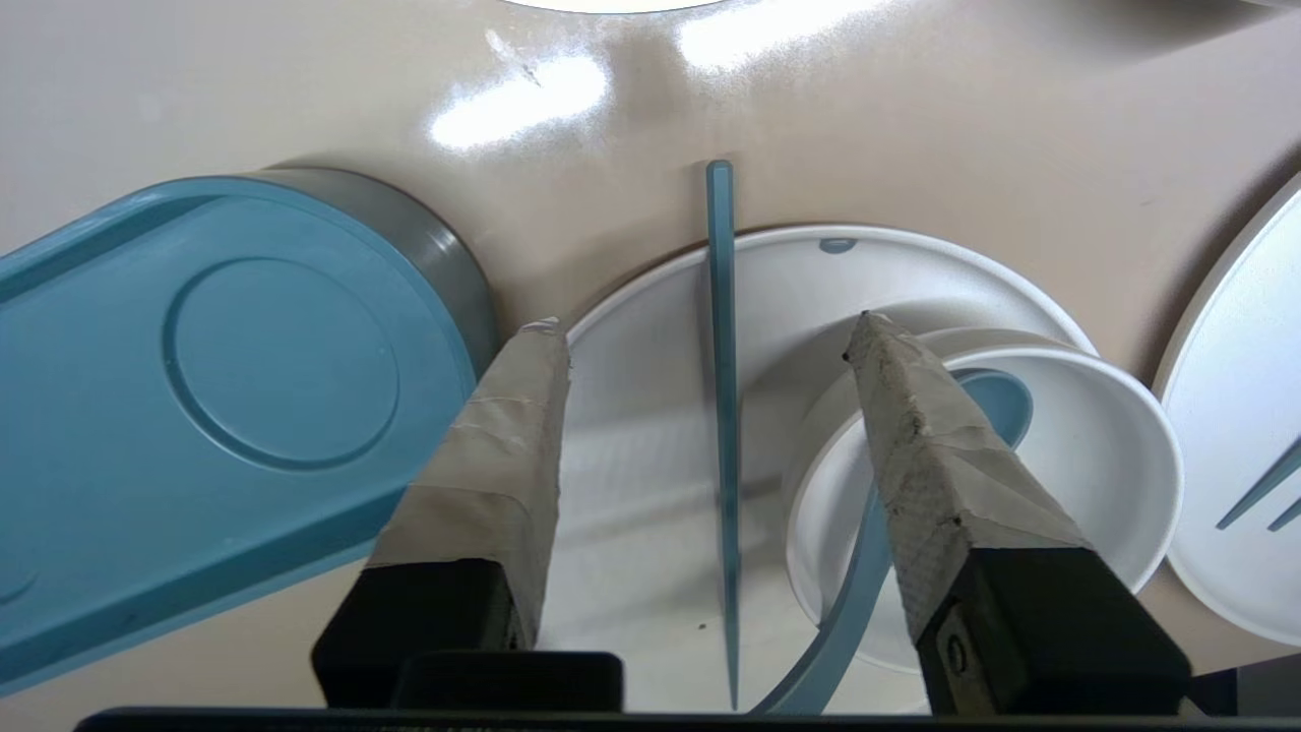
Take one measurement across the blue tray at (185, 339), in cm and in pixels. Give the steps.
True span: about 12.3 cm
Edge pixels: (130, 196), (281, 587)
Span in pixels = sqrt((281 - 130)^2 + (587 - 196)^2) = 419 px
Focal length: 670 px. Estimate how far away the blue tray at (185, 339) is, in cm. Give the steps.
Depth = focal length * true span / span in pixels = 670 * 12.3 / 419 = 19.7 cm
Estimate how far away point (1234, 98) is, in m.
0.212
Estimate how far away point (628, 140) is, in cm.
21.3
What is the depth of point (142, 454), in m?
0.222
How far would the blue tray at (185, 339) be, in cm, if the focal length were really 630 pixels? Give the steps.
Depth = focal length * true span / span in pixels = 630 * 12.3 / 419 = 18.5 cm
